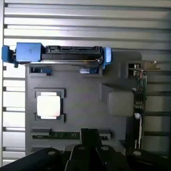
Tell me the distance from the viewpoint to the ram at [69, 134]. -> 34.8 cm
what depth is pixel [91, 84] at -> 35.0 cm
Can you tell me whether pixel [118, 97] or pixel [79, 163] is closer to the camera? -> pixel [79, 163]
